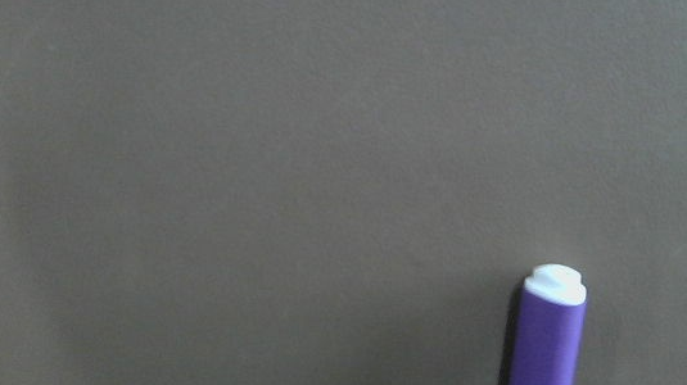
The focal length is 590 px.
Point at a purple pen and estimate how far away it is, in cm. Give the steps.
Location: (554, 295)
Edge pixels: (513, 359), (574, 368)
Size in pixels = √((574 − 513)² + (368 − 359)²) = 62 px
Real size ≈ 1.5 cm
Distance from the camera = focal length × real size ÷ size in pixels = 590 × 1.5 ÷ 62 = 14.3 cm
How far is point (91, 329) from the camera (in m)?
0.155
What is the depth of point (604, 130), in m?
0.154
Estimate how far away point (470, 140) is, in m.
0.153
